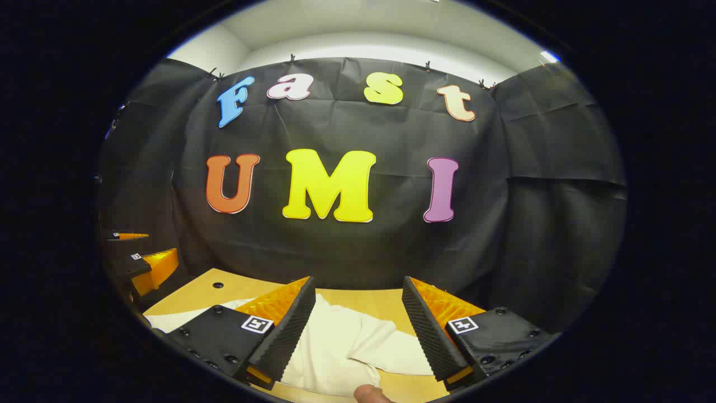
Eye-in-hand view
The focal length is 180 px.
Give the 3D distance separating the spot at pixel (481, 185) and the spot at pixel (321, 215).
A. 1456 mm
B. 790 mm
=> B
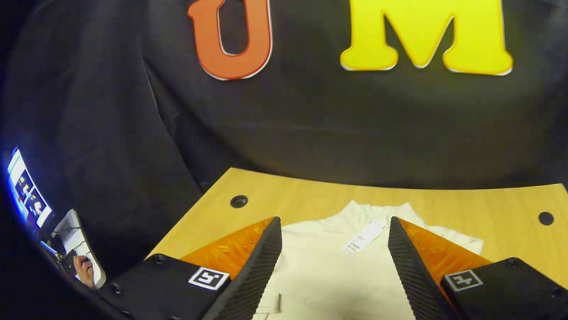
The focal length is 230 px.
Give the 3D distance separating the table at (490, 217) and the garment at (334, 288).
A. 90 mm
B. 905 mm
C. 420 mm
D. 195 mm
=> C
